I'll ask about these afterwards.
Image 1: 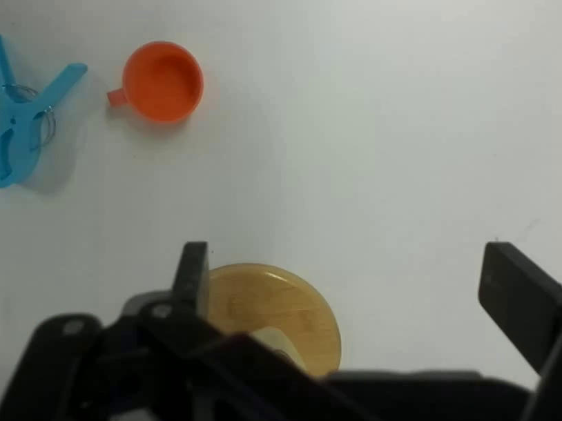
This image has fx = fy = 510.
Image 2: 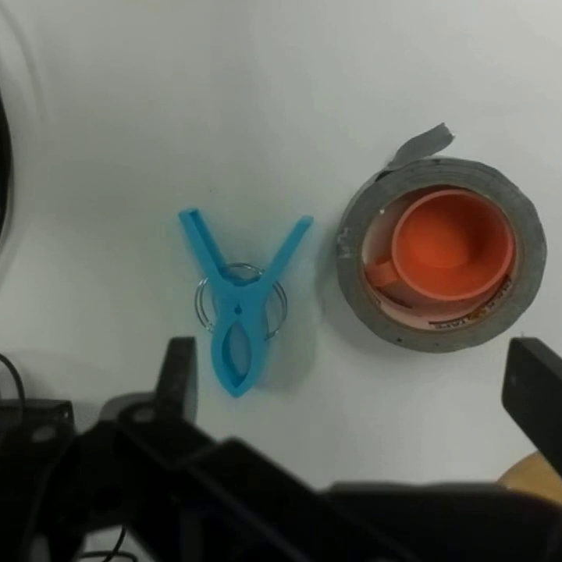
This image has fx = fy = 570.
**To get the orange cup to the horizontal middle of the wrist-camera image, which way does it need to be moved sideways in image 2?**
Left.

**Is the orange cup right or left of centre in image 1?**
Left.

